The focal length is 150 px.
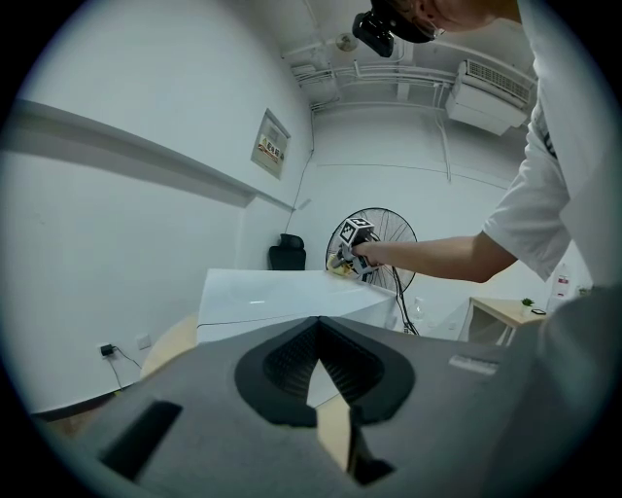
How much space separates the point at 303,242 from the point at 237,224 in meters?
0.856

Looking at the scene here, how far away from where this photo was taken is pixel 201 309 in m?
0.169

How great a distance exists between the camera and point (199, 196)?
32.67 inches

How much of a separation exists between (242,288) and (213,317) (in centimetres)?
12.2

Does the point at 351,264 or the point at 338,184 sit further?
the point at 338,184

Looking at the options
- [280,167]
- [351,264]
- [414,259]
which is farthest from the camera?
[280,167]

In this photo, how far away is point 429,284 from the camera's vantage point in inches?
51.87

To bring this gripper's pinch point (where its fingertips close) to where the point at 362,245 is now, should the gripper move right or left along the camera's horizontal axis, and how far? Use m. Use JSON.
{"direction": "right", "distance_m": 0.132}

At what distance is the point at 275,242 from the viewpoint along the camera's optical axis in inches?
62.23

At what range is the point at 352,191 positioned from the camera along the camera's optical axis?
165.2 centimetres

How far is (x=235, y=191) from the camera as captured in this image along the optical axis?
3.620 feet

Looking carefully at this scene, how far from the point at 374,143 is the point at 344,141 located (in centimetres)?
39.3

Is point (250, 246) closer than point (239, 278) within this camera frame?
No

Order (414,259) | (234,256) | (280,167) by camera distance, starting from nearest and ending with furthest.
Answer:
(414,259) < (234,256) < (280,167)

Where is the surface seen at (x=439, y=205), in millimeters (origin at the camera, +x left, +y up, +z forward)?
(-1405, 474, 1322)

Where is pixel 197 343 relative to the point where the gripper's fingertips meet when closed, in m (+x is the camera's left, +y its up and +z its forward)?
(0.136, -0.052, 0.009)

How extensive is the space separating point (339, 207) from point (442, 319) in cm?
177.0

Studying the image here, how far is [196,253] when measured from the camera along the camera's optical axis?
2.876 feet

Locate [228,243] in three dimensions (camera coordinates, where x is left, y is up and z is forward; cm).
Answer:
(71.7, 3.6, 113.5)

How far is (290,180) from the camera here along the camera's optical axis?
1.588m

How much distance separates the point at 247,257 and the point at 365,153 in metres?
1.803

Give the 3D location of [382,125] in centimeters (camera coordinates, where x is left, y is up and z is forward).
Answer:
(-89.4, 160.6, 150.3)

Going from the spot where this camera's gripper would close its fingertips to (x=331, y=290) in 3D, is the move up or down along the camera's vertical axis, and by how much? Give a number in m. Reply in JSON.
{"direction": "down", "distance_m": 0.053}

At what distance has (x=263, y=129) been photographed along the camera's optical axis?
3.584ft

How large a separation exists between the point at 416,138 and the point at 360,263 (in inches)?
81.39

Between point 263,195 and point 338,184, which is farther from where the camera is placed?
point 338,184

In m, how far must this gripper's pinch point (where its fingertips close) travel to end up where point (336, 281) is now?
0.350
